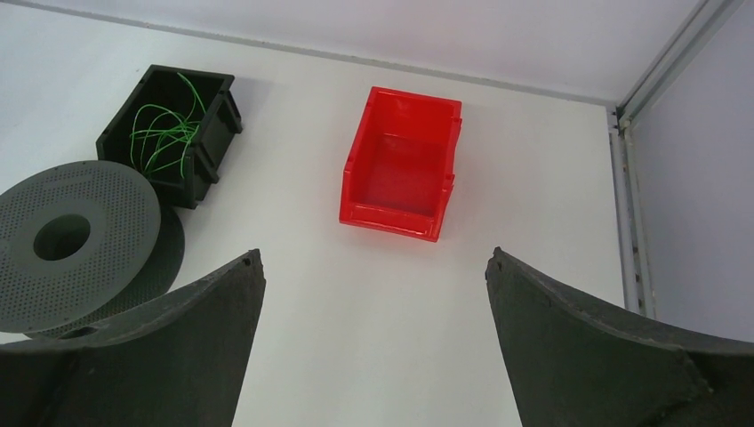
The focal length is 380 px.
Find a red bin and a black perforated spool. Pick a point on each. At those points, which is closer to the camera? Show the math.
Red bin: at (399, 175), depth ~ 52.1 cm
Black perforated spool: at (79, 213), depth ~ 41.4 cm
Depths: 41.4 < 52.1
Closer to the camera: black perforated spool
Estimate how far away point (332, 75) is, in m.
0.628
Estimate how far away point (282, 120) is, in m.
0.575
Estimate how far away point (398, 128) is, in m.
0.534
